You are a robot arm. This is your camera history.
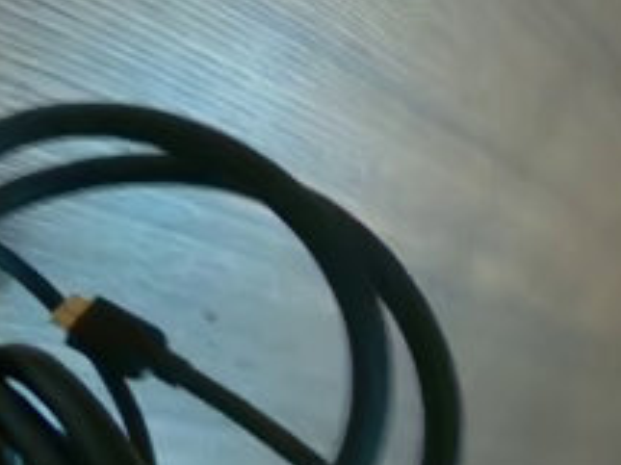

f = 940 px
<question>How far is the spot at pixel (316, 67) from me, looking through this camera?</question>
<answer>Around 295 mm.</answer>
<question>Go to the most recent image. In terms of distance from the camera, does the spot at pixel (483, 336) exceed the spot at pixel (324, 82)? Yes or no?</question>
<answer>Yes.</answer>
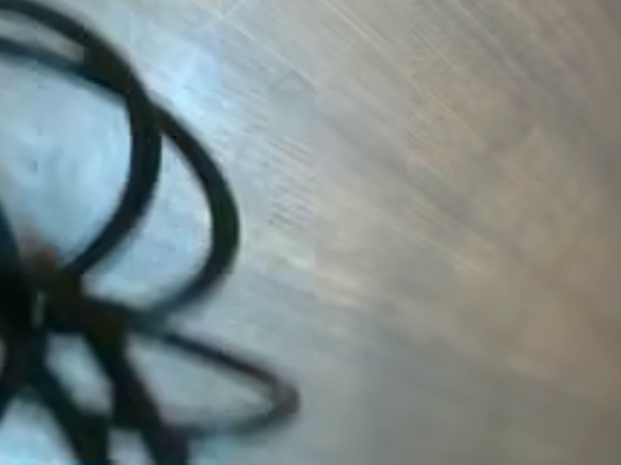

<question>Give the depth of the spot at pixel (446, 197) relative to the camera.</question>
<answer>Around 368 mm.</answer>
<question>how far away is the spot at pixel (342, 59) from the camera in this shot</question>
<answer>Around 295 mm.</answer>
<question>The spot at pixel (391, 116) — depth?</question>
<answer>Around 323 mm.</answer>
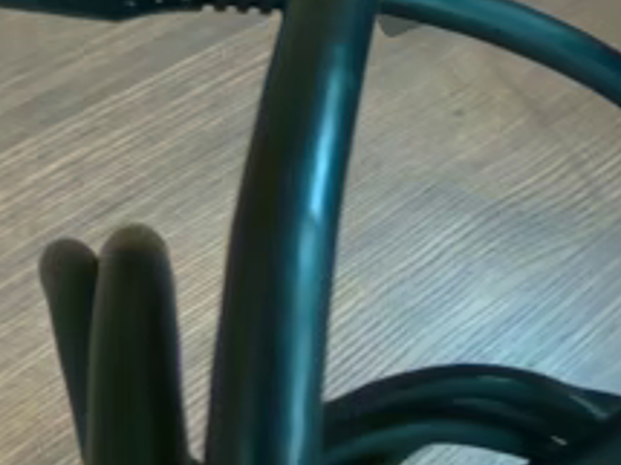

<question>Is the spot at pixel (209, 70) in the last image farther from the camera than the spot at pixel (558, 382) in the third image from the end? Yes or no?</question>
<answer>No.</answer>
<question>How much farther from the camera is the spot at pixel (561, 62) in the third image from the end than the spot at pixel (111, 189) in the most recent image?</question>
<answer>52 mm.</answer>
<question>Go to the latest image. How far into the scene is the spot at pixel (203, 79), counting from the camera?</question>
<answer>Around 361 mm.</answer>
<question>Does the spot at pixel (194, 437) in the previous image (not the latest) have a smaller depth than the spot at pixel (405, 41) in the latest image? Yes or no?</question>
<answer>Yes.</answer>
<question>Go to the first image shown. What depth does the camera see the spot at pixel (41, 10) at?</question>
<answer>Around 226 mm.</answer>
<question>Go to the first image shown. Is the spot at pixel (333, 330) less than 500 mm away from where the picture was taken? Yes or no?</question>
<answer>Yes.</answer>
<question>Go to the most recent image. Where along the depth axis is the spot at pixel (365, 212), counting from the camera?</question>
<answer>Around 361 mm.</answer>
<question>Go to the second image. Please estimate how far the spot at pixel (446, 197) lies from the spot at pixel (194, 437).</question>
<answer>Around 132 mm.</answer>
